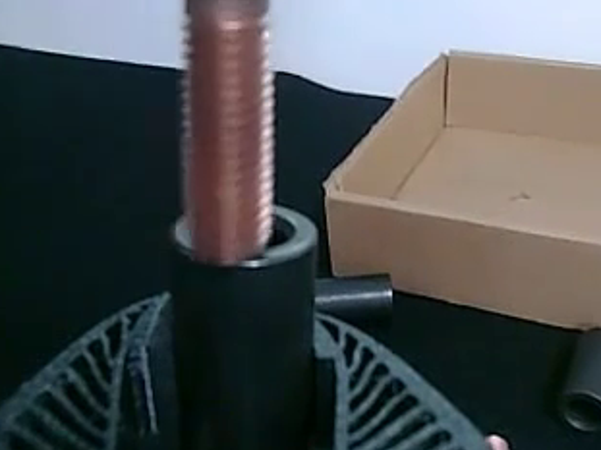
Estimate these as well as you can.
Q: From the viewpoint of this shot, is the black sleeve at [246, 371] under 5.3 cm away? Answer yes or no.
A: no
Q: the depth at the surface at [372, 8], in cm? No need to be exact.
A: 37 cm
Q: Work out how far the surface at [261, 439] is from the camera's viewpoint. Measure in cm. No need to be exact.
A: 11 cm
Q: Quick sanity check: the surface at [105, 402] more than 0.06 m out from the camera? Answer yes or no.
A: yes
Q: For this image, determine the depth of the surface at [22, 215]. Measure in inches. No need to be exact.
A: 13 in
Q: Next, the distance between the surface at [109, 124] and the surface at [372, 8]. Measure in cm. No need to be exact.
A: 13 cm
